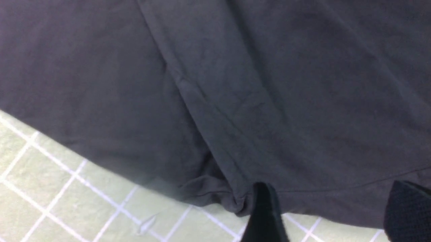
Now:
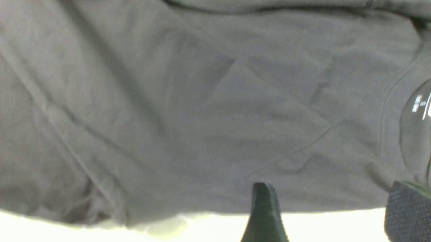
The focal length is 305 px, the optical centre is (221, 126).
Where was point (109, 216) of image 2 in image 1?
[219, 200]
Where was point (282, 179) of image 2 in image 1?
hidden
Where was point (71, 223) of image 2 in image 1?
[181, 200]
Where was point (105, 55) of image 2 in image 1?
[240, 35]
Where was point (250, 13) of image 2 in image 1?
[398, 9]
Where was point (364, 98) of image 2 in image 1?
out of view
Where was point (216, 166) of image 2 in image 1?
[336, 169]
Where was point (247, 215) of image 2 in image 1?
[361, 226]
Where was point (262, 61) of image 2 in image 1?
[404, 62]
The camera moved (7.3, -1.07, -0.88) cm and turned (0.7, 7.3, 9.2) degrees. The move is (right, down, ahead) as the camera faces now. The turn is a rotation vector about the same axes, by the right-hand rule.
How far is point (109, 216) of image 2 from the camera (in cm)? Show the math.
Match in image 1: (219, 200)
Lens distortion: small
With the camera's turn undone = (219, 200) rotated by (-0.7, -7.3, -9.2) degrees = (192, 207)
Shift in x = 192 - 109 = 83 px
Pixels from centre = 192 - 221 = -29 px
Depth = (focal length · move right - pixels from centre · move ahead) / shift = (305 · 7.3 - (-29) · (-0.88)) / 83 = (2226.5 - 25.52) / 83 = 2200.98 / 83 = 26.5 cm
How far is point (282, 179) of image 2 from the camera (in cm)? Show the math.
Match in image 1: hidden, so can't triangulate
Depth by eye ≈ 28.6 cm
